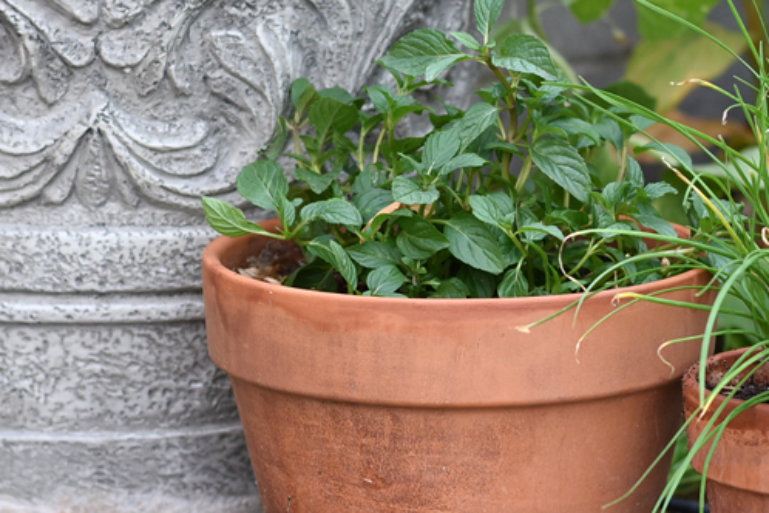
Is the gap between the camera and the surface at (721, 421) smaller than 40 cm? Write 1 for yes and 0 for no.
Answer: 0
Tell me which of the terracotta pot rim located at (447, 306) and the surface at (45, 193) sits nearer to the lens.
Answer: The terracotta pot rim located at (447, 306)
how far is it the large terracotta pot located at (448, 445) to the terracotta pot rim located at (447, 306)
Answer: ~7.0 cm
Given 50 cm, is the large terracotta pot located at (448, 445) nearer the camera than that? Write 1 for yes and 0 for no.
Answer: 0
How far off is the surface at (640, 342) from whoever took this picture?
Answer: ~94.9 cm
Camera distance of the surface at (153, 281)?
Answer: ~108.9 cm
